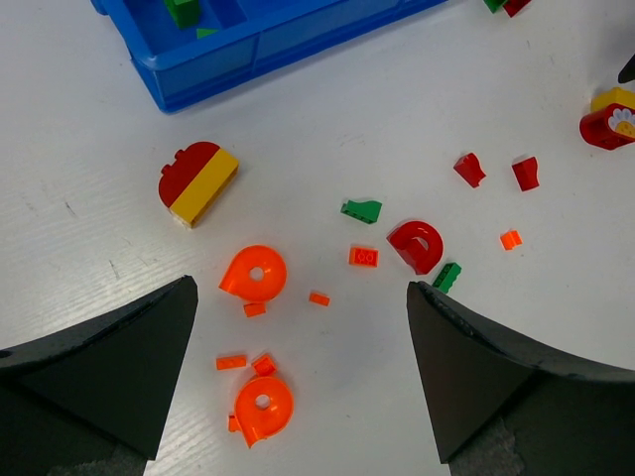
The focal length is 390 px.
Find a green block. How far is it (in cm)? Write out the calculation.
Position in the image: (364, 212)
Edge pixels: (344, 203), (378, 214)
Apparent size = √((378 − 344)² + (214 − 203)²) = 36 px
Actual size ≈ 3.3 cm
Distance from the camera = focal length × actual size ÷ apparent size = 390 × 3.3 ÷ 36 = 35.8 cm
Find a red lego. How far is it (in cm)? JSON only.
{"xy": [468, 168], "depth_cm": 39.4}
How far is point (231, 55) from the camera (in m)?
0.297
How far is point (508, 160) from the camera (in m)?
0.425
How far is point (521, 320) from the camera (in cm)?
40.7
